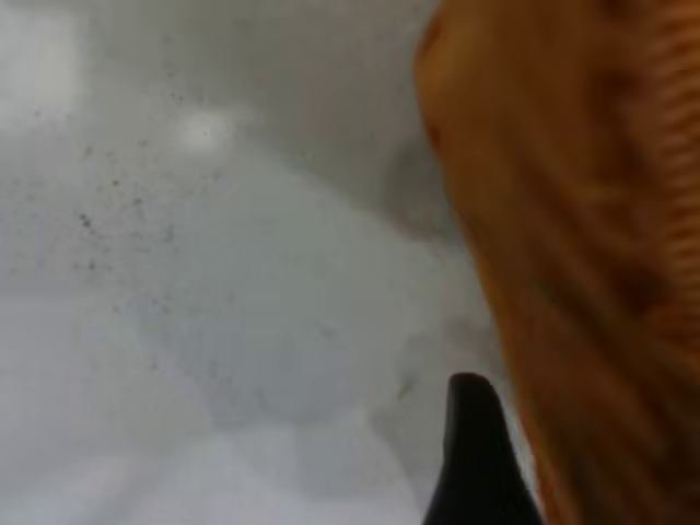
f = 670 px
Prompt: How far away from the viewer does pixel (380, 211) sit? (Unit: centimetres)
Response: The depth is 16.8 cm.

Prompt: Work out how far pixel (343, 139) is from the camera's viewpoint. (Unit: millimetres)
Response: The camera is 159 mm from pixel (343, 139).

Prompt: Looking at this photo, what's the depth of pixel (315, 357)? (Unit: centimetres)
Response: Approximately 17.6 cm.

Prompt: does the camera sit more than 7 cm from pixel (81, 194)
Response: Yes

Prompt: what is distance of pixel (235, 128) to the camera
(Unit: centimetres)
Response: Estimated at 15.0 cm.

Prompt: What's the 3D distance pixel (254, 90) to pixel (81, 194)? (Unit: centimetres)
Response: 4.3 cm

